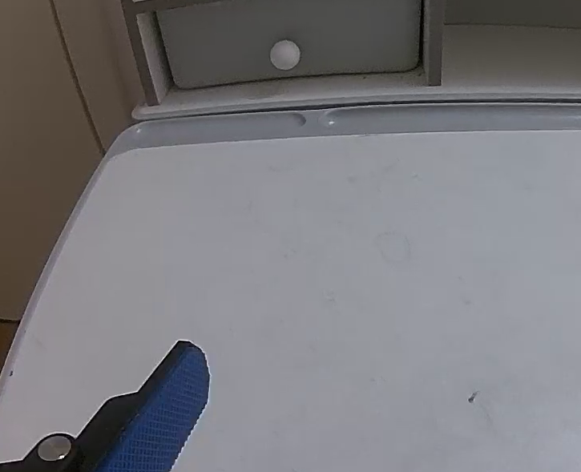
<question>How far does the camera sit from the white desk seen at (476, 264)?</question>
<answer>256 mm</answer>
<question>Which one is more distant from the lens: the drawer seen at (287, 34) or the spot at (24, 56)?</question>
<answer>the spot at (24, 56)</answer>
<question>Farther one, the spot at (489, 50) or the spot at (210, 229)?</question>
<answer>the spot at (489, 50)</answer>
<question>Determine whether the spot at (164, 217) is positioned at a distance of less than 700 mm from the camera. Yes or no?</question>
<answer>yes</answer>
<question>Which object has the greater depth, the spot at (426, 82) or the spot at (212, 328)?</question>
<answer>the spot at (426, 82)</answer>
